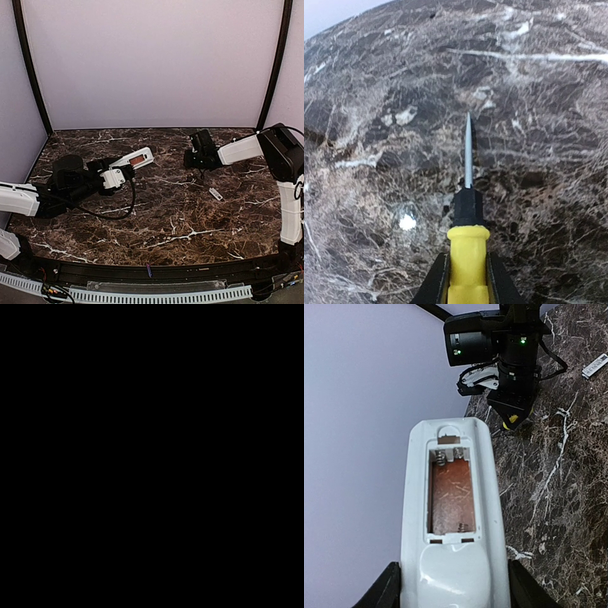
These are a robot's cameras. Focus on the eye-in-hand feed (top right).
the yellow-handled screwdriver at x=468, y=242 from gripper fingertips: 17 mm
